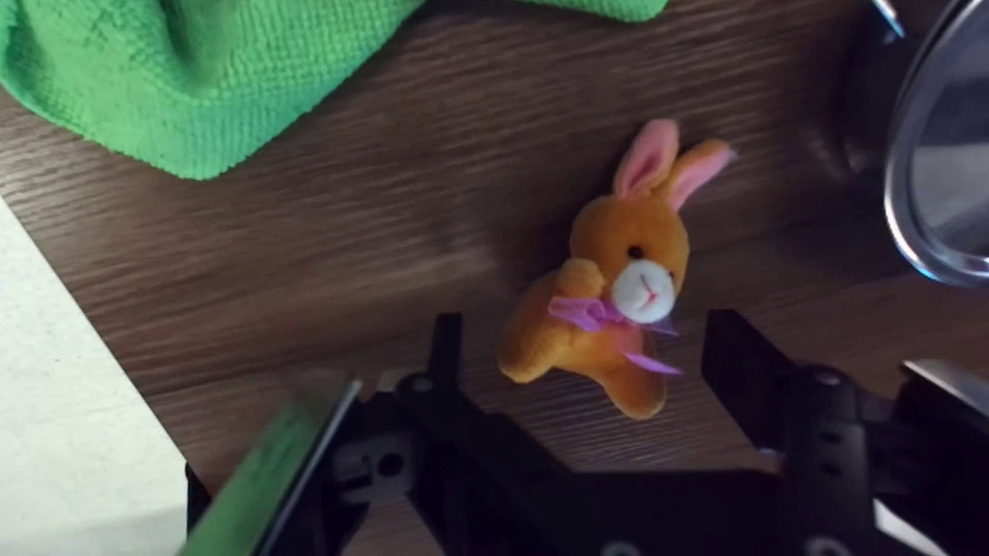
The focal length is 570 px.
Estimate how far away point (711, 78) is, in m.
0.168
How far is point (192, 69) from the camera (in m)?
0.139
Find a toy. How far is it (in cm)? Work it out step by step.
Position in the image: (607, 263)
Edge pixels: (582, 375), (662, 120)
Apparent span = √((662 - 582)² + (375 - 120)²) = 267 px
True span ≈ 7.9 cm
Depth = focal length × true span / apparent span = 570 × 7.9 / 267 = 16.9 cm
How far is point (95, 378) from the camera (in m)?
1.041
